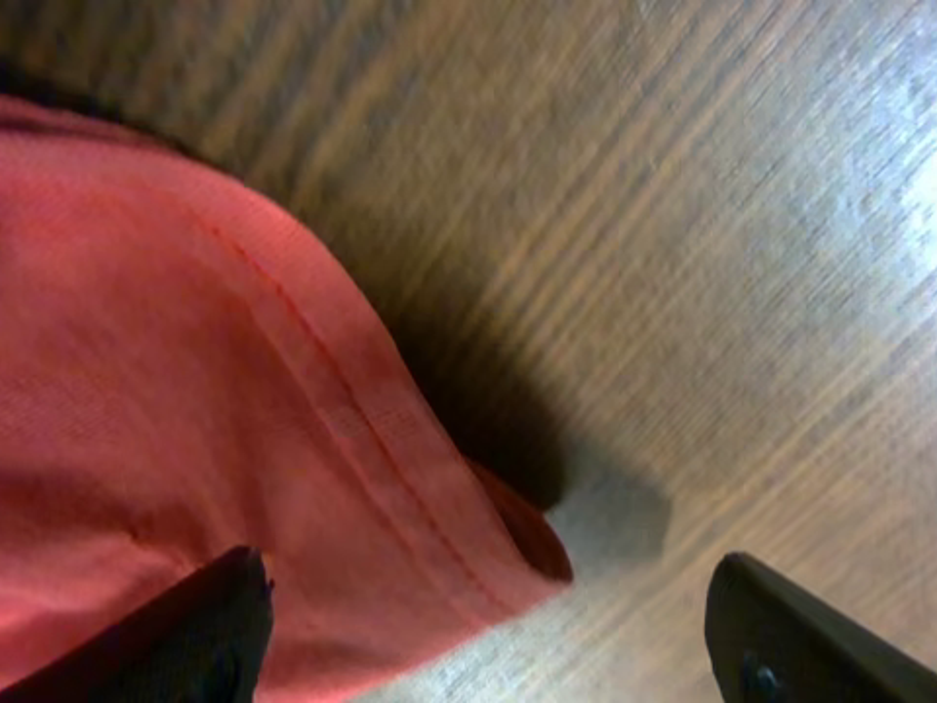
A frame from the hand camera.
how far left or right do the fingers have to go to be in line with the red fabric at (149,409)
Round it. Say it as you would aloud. left five centimetres
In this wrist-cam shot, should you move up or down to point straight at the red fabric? up
